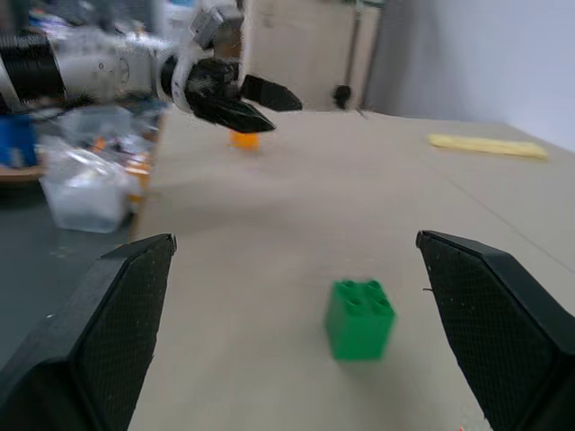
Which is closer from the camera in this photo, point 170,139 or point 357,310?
point 357,310

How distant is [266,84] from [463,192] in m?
0.283

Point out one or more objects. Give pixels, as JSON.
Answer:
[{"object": "orange-yellow cube", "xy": [244, 140]}]

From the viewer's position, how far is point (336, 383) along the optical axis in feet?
0.665

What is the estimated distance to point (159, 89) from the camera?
35.0cm

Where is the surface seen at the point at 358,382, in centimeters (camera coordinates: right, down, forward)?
(4.4, 9.8, 20.5)

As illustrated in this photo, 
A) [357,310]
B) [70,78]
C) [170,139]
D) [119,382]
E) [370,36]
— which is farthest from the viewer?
[370,36]

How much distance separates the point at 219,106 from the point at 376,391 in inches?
10.22

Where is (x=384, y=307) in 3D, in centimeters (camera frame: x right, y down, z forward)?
(5.8, 5.3, 20.2)

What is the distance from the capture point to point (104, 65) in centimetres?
32.1

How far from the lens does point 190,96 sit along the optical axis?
33.1cm

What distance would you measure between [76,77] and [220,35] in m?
0.134

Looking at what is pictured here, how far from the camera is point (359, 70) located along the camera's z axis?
1.016m

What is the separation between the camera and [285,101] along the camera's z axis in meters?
0.365

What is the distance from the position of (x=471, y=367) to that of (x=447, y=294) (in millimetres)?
17

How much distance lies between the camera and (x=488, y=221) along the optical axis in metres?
0.392

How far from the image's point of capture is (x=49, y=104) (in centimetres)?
31.6

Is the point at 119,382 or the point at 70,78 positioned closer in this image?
the point at 119,382
